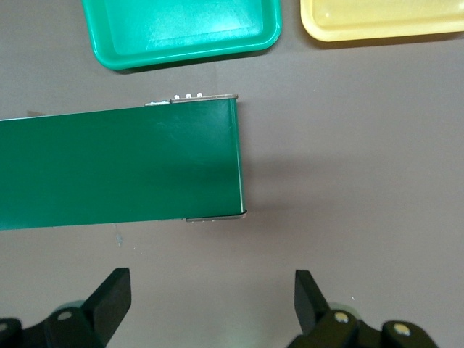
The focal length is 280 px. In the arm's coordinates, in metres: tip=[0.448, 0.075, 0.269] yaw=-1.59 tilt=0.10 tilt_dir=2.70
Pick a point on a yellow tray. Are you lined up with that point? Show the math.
Yellow tray: at (329, 19)
Going straight down, the gripper lands at: (230, 188)
Gap right in the image ≈ 0.134 m
Gap up in the image ≈ 0.219 m
Image right, in the arm's axes = (cos(yaw), sin(yaw)) = (cos(-1.59), sin(-1.59)) = (-0.019, -1.000)
Image up, in the arm's axes = (-sin(yaw), cos(yaw)) = (1.000, -0.019)
Move = gap right × image right + gap up × image up = 0.134 × (-0.019, -1.000) + 0.219 × (1.000, -0.019) = (0.216, -0.138) m
Goal = tip + move = (0.448, 0.075) + (0.216, -0.138) = (0.664, -0.063) m
Distance to move = √(0.216² + (-0.138)²) = 0.256 m
Lined up (within 0.02 m)? 0.256 ≥ 0.02, so no
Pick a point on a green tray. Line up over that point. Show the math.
Green tray: at (138, 32)
Going straight down, the gripper lands at: (230, 188)
Gap right in the image ≈ -0.129 m
Gap up in the image ≈ 0.208 m
Image right, in the arm's axes = (cos(yaw), sin(yaw)) = (cos(-1.59), sin(-1.59)) = (-0.019, -1.000)
Image up, in the arm's axes = (-sin(yaw), cos(yaw)) = (1.000, -0.019)
Move = gap right × image right + gap up × image up = -0.129 × (-0.019, -1.000) + 0.208 × (1.000, -0.019) = (0.210, 0.125) m
Goal = tip + move = (0.448, 0.075) + (0.210, 0.125) = (0.658, 0.200) m
Distance to move = √(0.210² + 0.125²) = 0.244 m
Lined up to begin with (within 0.02 m)? 0.244 ≥ 0.02, so no
